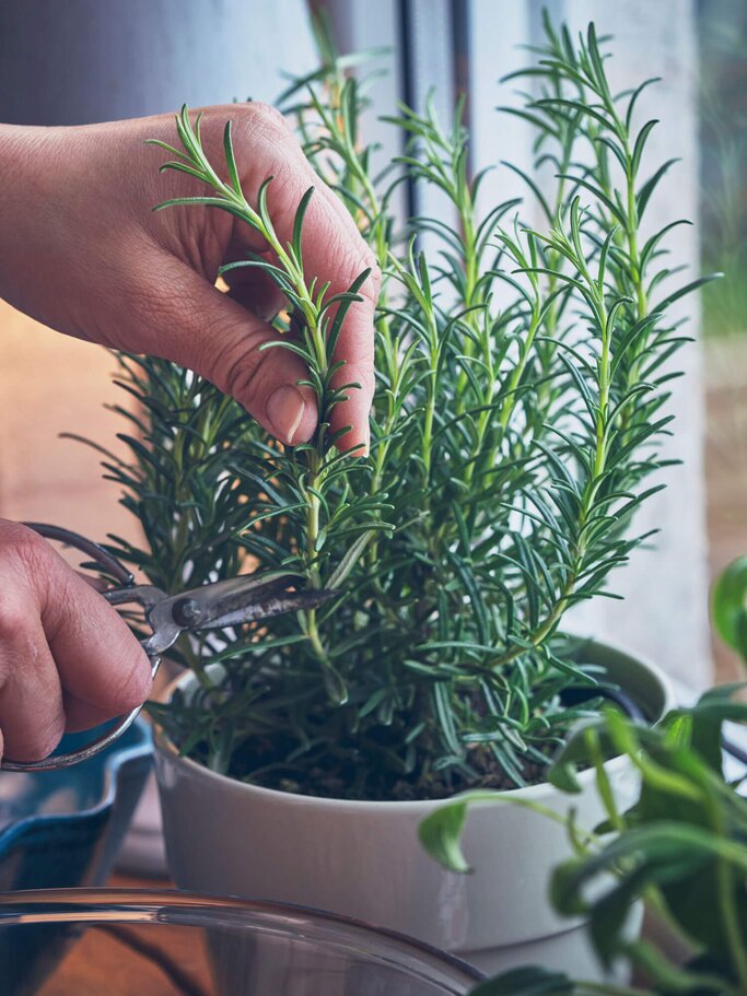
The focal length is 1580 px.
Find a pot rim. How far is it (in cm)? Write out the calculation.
Location: (407, 805)
Endpoints: (158, 752), (674, 704)
Size in pixels = √((674 − 158)² + (752 − 704)²) = 518 px
True size ≈ 14.5 cm
Distance = focal length × true size ÷ size in pixels = 1580 × 14.5 ÷ 518 = 44.2 cm
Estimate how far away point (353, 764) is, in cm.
49.2
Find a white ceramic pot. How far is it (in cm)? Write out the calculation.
Location: (393, 854)
Endpoints: (170, 845), (625, 801)
Size in pixels = √((625 − 170)² + (845 − 801)²) = 457 px
True size ≈ 12.9 cm
Distance = focal length × true size ÷ size in pixels = 1580 × 12.9 ÷ 457 = 44.6 cm
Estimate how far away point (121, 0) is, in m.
0.606
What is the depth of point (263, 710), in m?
0.485
